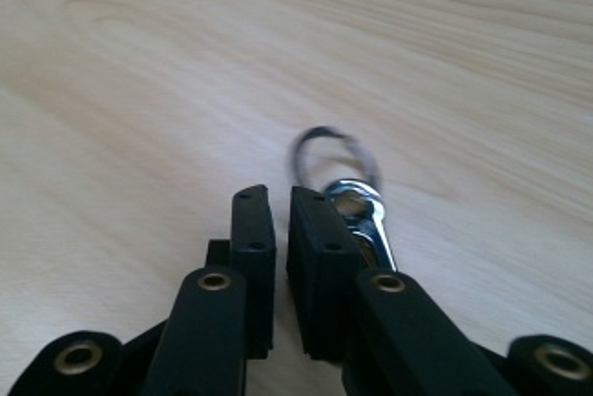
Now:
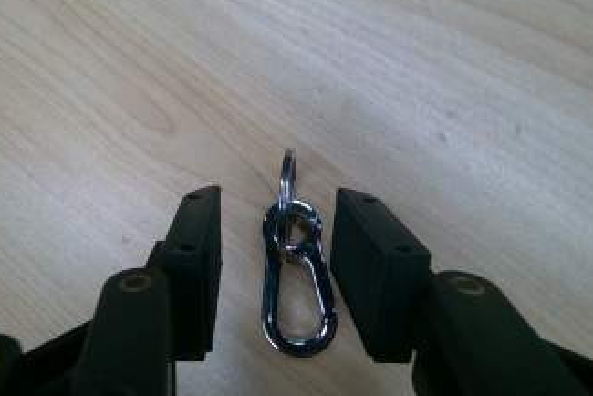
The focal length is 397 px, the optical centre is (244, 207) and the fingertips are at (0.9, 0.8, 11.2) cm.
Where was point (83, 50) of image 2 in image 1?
[210, 67]
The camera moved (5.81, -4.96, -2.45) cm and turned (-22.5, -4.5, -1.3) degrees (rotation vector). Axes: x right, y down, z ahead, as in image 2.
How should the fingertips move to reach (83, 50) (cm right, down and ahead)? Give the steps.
Same point in image 1: (210, 67)
Lens distortion: small
Without the rotation = (210, 67) rotated by (22.5, 4.5, 1.3) degrees = (243, -149)
Disparity in y = -149 - 50 = -199 px
Pixels from centre = -149 - 207 = -356 px
Depth = (focal length · move down - pixels from centre · move ahead) / disparity = (397 · (-4.96) - (-356) · (-2.45)) / (-199) = (-1969.12 - 872.2) / (-199) = -2841.32 / (-199) = 14.3 cm
Right of the camera = (x - centre x) · depth / focal length = (83 - 244) · 14.3 / 397 = -5.8 cm
Down from the camera = (y - centre y) · depth / focal length = (50 - 207) · 14.3 / 397 = -5.7 cm
From the fingertips = (right, down, depth) - fingertips = (-5.8, -5.7, 14.3) - (0.9, 0.8, 11.2) = (-6.7, -6.5, 3.1) cm
Between the fingers? no
